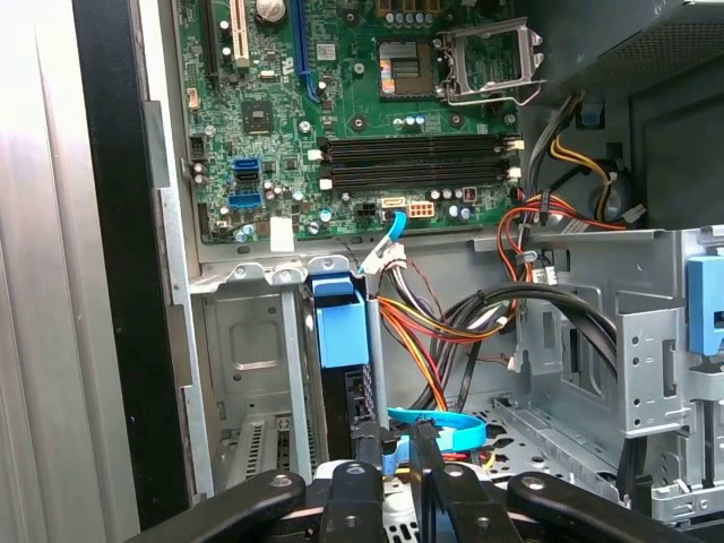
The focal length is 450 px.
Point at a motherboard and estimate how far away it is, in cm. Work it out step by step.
Location: (325, 127)
Endpoints: (187, 122), (516, 112)
Span in pixels = √((516 − 187)² + (122 − 112)²) = 329 px
Real span ≈ 24.9 cm
Depth = focal length × real span ÷ span in pixels = 450 × 24.9 ÷ 329 = 34.1 cm
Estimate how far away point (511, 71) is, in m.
0.344
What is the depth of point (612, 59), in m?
0.276
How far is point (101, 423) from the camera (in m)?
0.335
